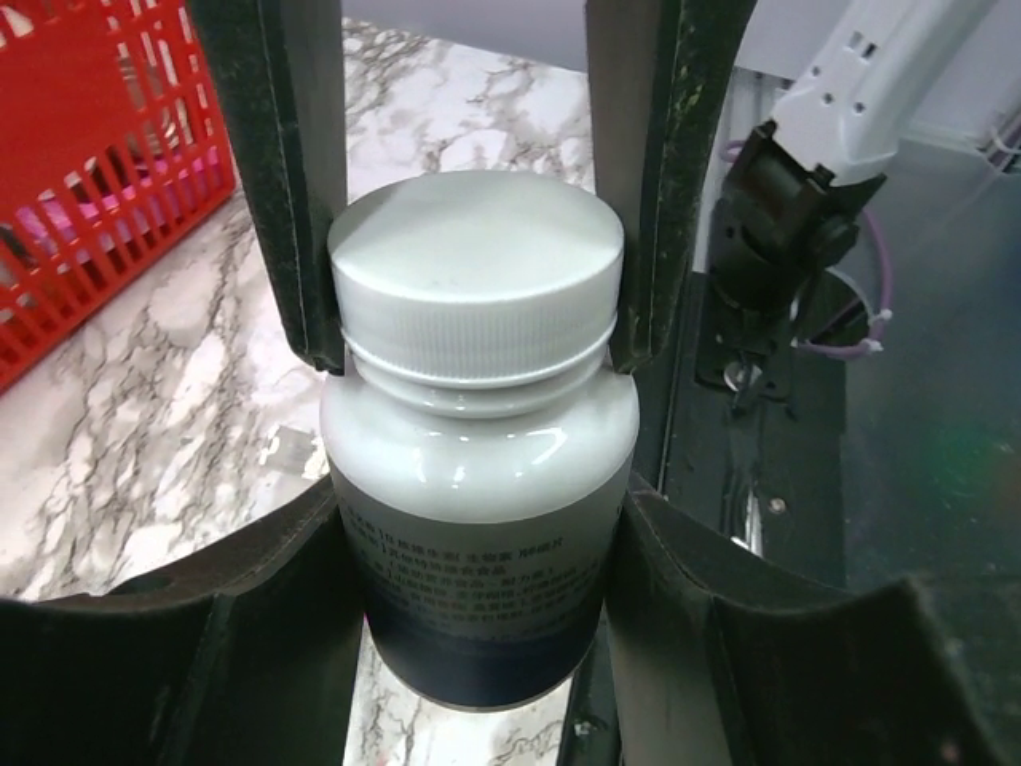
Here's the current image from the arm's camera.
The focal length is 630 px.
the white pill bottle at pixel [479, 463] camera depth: 7.9 centimeters
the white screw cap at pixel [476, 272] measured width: 3.4 centimeters
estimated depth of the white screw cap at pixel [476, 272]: 7.0 centimeters
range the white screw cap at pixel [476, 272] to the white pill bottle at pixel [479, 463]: 2.4 centimeters
